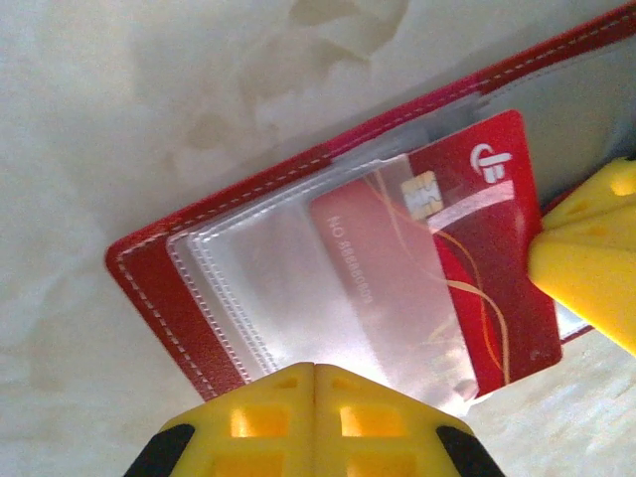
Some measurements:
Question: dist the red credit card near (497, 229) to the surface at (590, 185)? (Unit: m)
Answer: Approx. 0.033 meters.

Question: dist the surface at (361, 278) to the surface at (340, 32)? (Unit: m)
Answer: Approx. 0.059 meters.

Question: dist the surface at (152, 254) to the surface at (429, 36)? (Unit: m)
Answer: Approx. 0.087 meters.

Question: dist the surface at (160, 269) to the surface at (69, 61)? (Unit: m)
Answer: Approx. 0.049 meters.

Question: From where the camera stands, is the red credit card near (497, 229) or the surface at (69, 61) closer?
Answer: The surface at (69, 61).

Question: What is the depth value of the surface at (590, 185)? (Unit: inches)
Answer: Approx. 4.3 inches.

